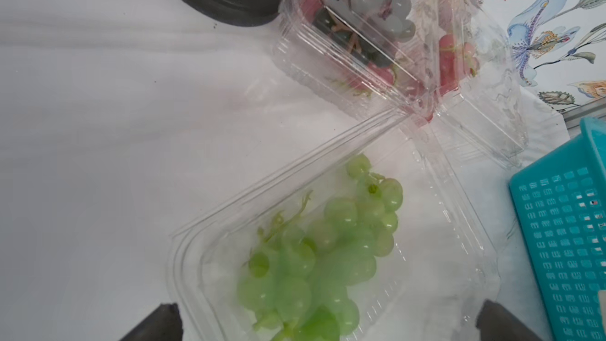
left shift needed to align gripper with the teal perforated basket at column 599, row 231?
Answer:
no
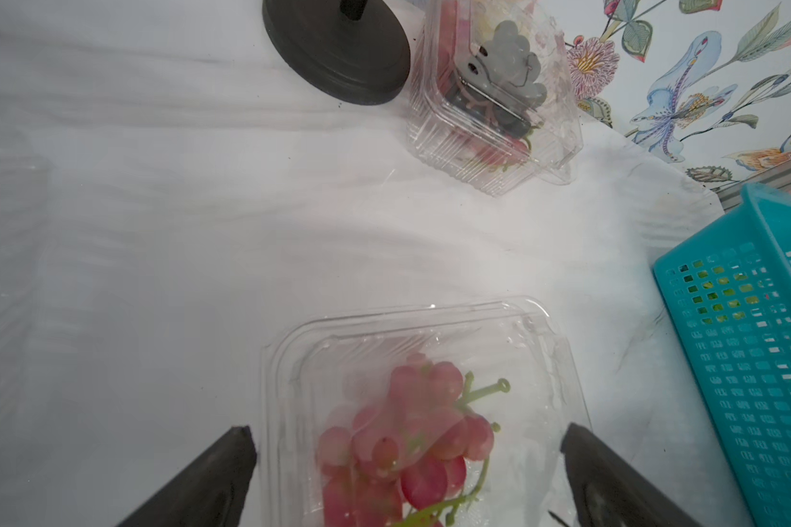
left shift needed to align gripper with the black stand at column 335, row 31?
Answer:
yes
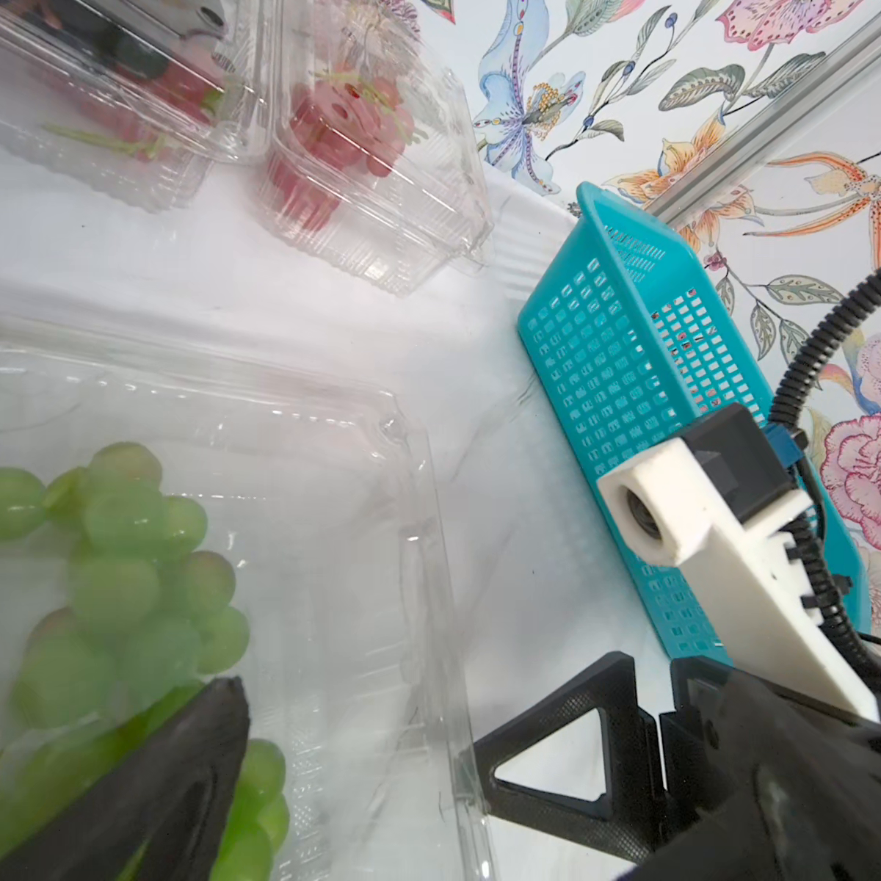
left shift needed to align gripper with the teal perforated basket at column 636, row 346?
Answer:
no
